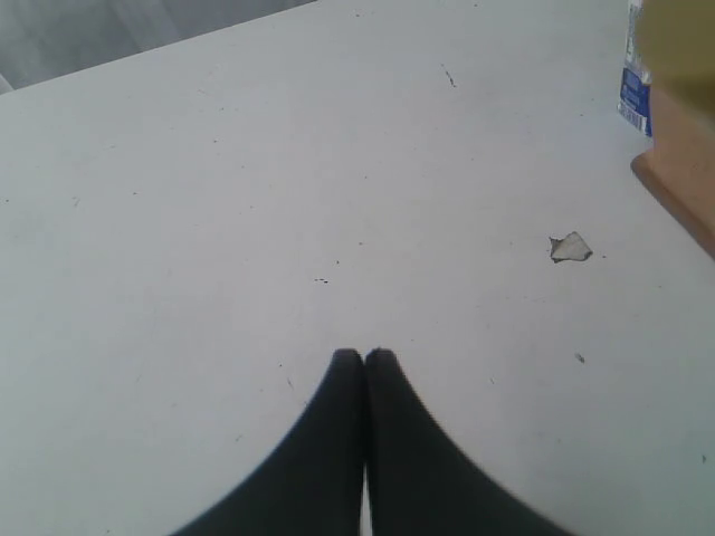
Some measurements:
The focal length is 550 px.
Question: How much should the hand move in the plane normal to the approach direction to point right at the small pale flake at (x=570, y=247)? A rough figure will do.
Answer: Right 11 centimetres and down 3 centimetres

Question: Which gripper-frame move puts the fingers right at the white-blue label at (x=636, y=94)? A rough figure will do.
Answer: Right 17 centimetres, up 4 centimetres and forward 25 centimetres

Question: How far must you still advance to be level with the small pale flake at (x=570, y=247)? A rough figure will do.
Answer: 17 centimetres

